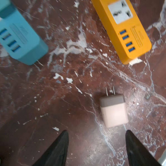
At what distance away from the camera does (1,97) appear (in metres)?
0.185

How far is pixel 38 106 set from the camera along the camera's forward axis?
180 mm

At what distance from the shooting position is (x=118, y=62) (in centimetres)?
17.6

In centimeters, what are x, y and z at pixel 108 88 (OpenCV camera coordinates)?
(4.9, 1.0, 17.4)

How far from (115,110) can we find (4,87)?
19.6cm

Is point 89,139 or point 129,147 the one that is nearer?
point 129,147

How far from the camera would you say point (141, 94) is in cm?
16.9

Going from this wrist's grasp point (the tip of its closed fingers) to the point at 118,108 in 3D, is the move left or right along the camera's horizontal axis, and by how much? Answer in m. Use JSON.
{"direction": "right", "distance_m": 0.043}

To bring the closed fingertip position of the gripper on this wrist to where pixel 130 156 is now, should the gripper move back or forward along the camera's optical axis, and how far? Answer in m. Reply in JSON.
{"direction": "back", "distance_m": 0.017}

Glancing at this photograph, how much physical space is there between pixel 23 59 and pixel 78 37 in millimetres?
98

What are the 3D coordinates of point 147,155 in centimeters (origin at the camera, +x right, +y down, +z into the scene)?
(4.3, 4.6, 5.7)

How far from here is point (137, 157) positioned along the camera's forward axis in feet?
0.208

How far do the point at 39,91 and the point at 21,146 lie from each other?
0.297ft

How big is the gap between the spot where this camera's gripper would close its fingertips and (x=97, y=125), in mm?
81

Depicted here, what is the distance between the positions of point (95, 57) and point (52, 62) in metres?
0.082

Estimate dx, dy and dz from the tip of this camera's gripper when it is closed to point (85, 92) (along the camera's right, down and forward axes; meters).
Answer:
(-0.009, -0.034, 0.082)

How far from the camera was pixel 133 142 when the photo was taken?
0.230ft

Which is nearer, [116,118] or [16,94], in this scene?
[116,118]

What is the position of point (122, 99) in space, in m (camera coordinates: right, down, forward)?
(0.065, 0.025, 0.147)

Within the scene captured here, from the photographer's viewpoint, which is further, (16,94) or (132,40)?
(16,94)

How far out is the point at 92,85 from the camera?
176mm

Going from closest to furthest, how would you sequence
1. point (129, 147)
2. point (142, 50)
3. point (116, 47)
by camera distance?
point (129, 147) → point (142, 50) → point (116, 47)

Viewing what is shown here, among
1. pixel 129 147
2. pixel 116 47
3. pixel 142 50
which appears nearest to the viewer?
pixel 129 147

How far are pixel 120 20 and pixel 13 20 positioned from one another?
6.68 inches

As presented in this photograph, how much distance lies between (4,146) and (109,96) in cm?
19.1

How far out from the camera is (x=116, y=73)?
175 millimetres

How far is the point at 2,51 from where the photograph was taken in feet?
0.625
